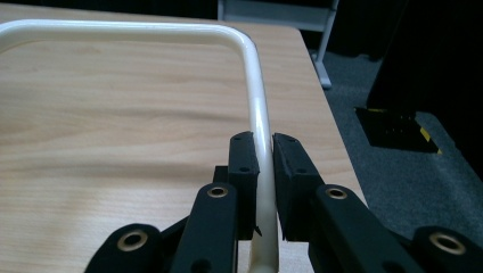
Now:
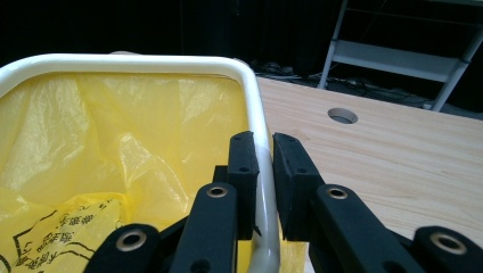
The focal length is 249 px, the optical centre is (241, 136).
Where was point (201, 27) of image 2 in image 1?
out of view
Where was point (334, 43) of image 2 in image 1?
[222, 3]
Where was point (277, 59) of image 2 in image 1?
hidden
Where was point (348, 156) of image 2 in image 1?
[134, 60]
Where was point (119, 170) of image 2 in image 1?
out of view
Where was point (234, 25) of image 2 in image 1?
out of view
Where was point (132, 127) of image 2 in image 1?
out of view
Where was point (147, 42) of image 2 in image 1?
out of view
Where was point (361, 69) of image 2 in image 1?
hidden
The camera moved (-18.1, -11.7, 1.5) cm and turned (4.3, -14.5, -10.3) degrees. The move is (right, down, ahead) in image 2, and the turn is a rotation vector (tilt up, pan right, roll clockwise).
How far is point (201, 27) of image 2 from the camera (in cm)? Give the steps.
Match in image 1: out of view, so can't triangulate
Estimated depth ≈ 141.4 cm
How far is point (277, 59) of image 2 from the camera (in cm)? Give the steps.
Match in image 1: hidden, so can't triangulate
Estimated depth ≈ 210.4 cm
